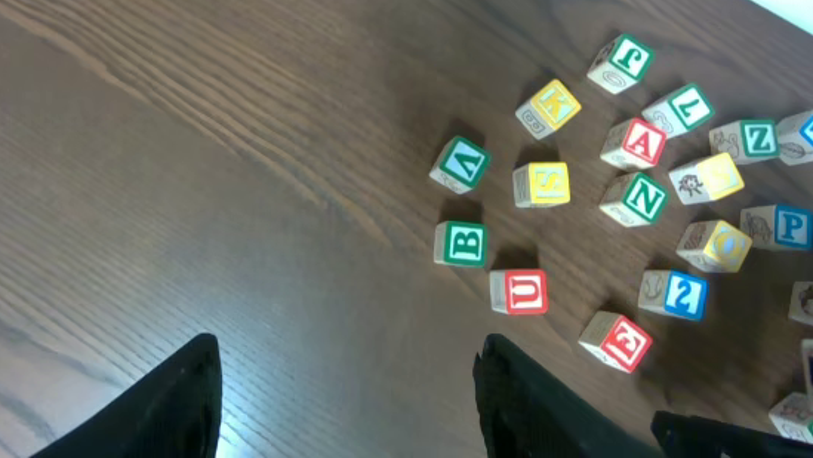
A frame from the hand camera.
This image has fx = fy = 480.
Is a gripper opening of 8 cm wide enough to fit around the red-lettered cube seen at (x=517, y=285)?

yes

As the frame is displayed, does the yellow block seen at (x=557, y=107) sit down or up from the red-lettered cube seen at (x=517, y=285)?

up

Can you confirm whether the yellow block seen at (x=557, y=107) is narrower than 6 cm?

yes

